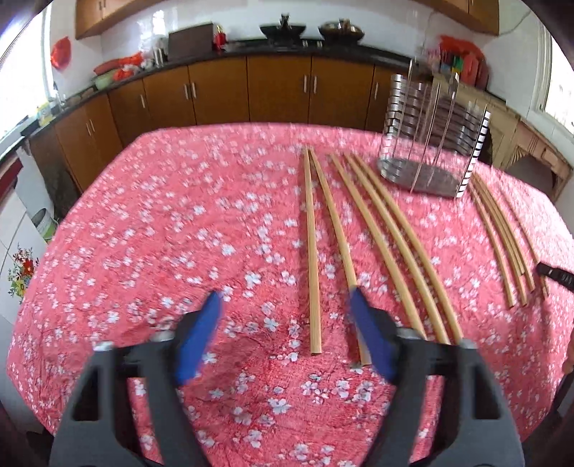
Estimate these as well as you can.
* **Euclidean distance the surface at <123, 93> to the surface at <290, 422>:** 182.6cm
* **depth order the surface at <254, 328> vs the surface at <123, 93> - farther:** the surface at <123, 93>
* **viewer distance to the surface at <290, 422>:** 9.1cm
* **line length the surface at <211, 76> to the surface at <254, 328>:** 138.1cm
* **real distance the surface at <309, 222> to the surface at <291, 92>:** 121.3cm
